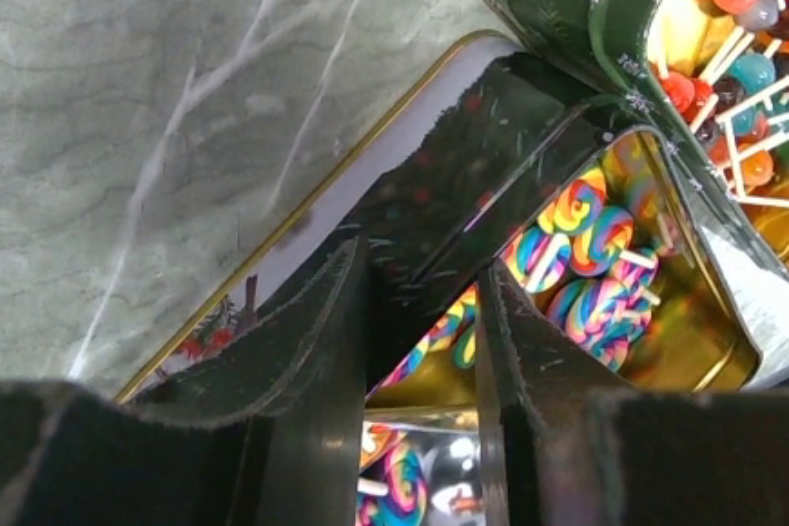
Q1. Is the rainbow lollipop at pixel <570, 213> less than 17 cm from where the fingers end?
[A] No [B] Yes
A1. B

